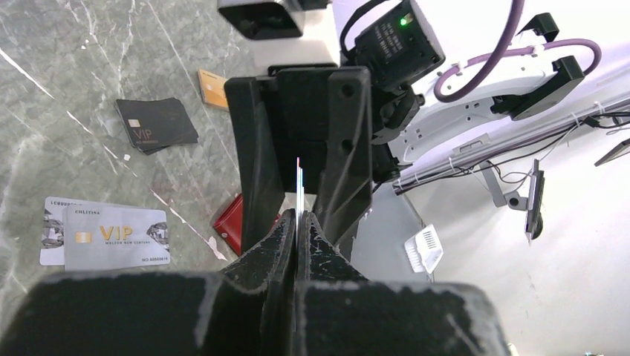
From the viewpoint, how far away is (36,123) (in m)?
0.262

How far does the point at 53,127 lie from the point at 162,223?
0.405ft

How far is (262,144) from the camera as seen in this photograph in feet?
0.701

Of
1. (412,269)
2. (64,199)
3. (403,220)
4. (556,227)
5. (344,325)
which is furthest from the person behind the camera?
(556,227)

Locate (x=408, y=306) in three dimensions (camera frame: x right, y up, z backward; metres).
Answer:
(0.009, -0.013, -0.032)

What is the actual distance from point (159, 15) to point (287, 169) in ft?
1.117

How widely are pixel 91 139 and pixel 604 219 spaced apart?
1588 millimetres

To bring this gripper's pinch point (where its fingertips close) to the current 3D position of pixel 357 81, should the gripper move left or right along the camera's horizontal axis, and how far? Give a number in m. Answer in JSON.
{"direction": "right", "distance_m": 0.031}

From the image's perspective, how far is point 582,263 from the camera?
136.7 centimetres

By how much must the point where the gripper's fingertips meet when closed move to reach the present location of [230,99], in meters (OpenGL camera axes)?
(-0.049, 0.071, -0.063)

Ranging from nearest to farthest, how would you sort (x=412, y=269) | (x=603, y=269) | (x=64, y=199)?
(x=64, y=199) < (x=412, y=269) < (x=603, y=269)

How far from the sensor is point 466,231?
1.350 meters

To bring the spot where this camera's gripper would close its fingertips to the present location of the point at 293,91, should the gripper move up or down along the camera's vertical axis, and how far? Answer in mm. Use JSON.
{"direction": "up", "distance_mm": 75}

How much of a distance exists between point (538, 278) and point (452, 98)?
5.057 feet

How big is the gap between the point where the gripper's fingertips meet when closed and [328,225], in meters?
0.047

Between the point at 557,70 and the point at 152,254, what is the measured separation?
18.84 inches

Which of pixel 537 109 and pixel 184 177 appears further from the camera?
pixel 537 109

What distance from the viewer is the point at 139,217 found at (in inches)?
11.86

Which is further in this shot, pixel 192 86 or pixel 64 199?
pixel 192 86

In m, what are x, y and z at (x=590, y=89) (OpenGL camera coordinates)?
(0.676, 0.222, -0.776)

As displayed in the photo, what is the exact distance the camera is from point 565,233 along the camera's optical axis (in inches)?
50.06

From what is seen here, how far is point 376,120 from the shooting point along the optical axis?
1.051 feet

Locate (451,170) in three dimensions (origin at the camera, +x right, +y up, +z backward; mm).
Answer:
(402, 27, -937)

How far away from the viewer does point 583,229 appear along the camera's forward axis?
4.077ft

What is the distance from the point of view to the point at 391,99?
30.8cm

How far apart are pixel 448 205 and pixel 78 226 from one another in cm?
124.3
